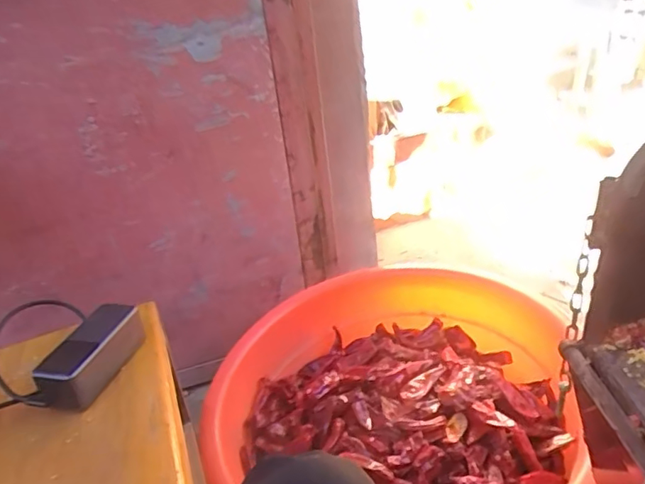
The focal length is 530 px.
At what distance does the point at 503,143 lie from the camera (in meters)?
1.53

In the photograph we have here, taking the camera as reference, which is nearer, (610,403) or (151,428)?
(610,403)

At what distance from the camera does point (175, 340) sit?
1070 millimetres

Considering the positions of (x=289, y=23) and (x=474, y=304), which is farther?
(x=474, y=304)

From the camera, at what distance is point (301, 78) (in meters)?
0.94

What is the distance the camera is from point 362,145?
3.883 ft

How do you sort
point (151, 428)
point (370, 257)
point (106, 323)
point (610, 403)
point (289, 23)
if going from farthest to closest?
point (370, 257), point (289, 23), point (106, 323), point (151, 428), point (610, 403)

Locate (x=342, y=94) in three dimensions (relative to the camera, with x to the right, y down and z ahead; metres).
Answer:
(0.040, -0.298, 1.071)

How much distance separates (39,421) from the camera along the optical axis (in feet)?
1.73

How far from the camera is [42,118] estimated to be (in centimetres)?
80.4

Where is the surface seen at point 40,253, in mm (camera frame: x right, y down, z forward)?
(-482, 20, 891)

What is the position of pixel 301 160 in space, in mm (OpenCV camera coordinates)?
(-39, -154, 1002)

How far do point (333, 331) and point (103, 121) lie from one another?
21.80 inches

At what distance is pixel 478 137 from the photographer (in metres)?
1.47

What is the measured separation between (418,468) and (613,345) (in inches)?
11.81

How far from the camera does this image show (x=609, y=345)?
1.652 ft

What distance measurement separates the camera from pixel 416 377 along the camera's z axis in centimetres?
81.4

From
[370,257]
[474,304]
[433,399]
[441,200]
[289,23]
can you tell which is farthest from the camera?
[441,200]

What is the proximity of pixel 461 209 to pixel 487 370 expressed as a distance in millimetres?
824

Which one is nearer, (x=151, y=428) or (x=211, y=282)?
(x=151, y=428)

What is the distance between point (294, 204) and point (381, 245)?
0.47 m

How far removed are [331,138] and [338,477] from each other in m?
0.84

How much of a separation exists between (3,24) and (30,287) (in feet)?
1.41
